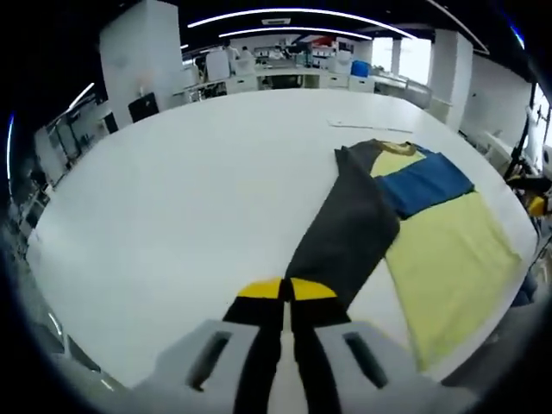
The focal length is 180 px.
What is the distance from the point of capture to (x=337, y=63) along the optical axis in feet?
5.811

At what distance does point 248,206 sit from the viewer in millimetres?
262

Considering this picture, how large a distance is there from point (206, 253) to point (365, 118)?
598mm

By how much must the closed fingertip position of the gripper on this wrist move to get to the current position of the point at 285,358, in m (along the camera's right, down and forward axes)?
(0.005, 0.090, 0.001)

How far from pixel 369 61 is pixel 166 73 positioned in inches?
212.39

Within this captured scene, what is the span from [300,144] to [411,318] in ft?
1.224

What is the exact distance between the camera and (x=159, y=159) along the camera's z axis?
1.302 feet

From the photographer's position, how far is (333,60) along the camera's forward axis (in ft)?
5.952

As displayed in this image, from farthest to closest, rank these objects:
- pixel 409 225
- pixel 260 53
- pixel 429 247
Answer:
pixel 260 53, pixel 409 225, pixel 429 247

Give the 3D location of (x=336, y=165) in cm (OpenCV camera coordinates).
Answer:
(9.9, -7.4, 32.6)

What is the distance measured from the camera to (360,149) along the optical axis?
1.170 ft

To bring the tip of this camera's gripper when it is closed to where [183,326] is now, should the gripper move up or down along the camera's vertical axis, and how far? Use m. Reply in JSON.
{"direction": "down", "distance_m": 0.079}

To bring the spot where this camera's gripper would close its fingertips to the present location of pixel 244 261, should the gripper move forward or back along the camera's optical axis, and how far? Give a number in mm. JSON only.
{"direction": "forward", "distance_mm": 77}

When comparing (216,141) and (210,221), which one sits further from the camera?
(216,141)

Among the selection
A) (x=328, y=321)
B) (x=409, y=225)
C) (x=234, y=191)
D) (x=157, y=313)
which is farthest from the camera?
(x=234, y=191)

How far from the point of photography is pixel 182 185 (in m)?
0.310

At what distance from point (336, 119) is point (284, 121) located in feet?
0.532

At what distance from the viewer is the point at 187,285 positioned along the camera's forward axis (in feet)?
0.584

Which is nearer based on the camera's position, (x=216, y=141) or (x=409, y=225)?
(x=409, y=225)

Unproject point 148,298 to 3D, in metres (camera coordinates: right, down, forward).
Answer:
(-0.167, 0.116, 0.160)

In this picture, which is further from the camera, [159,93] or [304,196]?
[159,93]

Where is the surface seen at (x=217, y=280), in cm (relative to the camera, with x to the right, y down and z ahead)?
(-7.4, 8.4, 18.4)

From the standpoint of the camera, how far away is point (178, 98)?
5.969ft

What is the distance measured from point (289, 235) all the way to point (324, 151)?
0.718 feet

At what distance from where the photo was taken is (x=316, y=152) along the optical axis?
1.184 feet

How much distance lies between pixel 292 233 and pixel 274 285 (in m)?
0.125

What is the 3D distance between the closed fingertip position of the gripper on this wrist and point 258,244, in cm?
9.7
